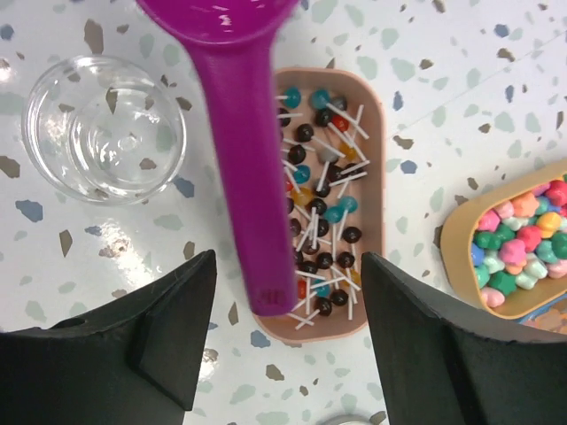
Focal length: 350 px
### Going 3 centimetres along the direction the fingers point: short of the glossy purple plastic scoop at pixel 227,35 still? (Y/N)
N

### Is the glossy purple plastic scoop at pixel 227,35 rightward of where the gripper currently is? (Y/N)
N

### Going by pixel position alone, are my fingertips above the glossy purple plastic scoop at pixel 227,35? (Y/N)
N

